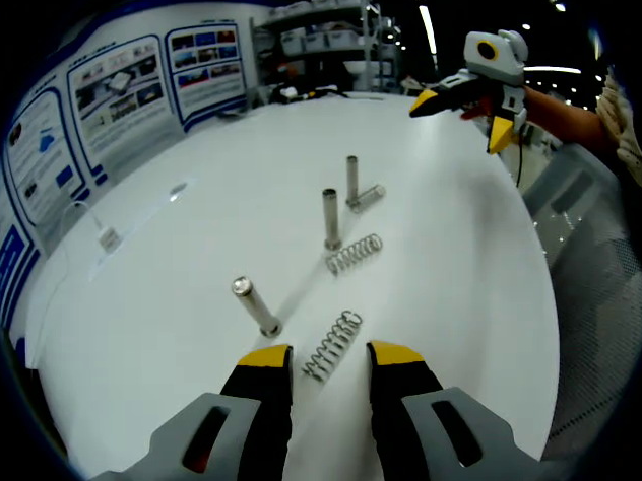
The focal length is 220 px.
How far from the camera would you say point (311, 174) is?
31.1 centimetres

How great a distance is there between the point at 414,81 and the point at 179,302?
19.362 ft

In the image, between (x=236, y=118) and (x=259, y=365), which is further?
(x=236, y=118)

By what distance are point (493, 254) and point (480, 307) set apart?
2.88 inches

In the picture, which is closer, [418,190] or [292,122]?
[418,190]

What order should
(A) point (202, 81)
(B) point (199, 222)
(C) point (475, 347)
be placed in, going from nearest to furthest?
(C) point (475, 347), (B) point (199, 222), (A) point (202, 81)

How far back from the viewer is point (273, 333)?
0.14 meters

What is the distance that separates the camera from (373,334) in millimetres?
136

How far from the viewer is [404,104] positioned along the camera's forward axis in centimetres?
87.6

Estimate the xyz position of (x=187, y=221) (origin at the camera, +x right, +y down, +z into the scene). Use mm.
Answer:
(-186, -27, 258)

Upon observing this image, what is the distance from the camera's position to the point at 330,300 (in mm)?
160

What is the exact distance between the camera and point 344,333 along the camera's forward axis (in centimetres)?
13.9

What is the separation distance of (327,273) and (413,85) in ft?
18.97

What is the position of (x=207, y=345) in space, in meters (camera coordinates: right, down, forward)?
(-0.088, 0.080, 0.135)

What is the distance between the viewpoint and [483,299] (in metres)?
0.14

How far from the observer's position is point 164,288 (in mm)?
177

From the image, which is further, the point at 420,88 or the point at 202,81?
the point at 420,88

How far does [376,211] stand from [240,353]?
0.19 meters

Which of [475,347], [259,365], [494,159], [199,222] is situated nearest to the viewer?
[259,365]

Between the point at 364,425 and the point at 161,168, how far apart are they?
73.0 cm

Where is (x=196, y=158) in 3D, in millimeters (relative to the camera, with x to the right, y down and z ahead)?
(-328, -216, 472)

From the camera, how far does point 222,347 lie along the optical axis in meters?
0.14

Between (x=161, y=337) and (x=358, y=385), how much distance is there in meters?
0.17
